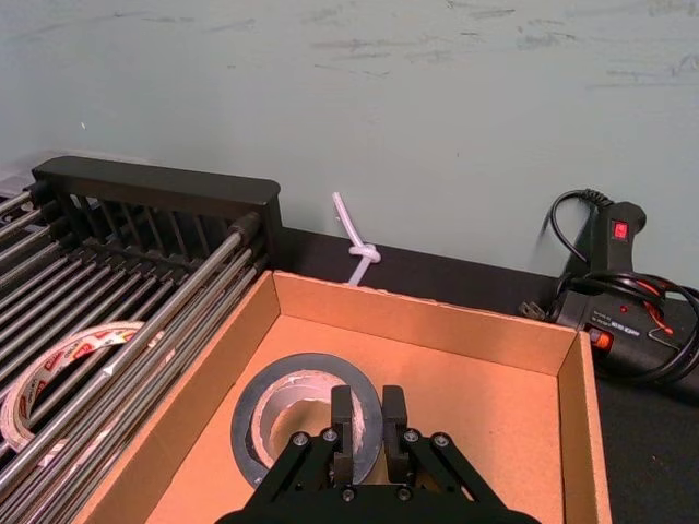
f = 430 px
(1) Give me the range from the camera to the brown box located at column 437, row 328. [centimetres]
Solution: about 26.8 centimetres
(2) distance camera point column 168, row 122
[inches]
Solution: about 15.9 inches
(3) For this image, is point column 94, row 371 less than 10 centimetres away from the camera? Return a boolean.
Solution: false
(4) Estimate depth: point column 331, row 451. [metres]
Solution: about 0.152 metres
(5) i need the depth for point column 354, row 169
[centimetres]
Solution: about 35.5 centimetres
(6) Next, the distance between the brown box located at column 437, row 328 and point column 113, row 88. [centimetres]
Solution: about 37.6 centimetres
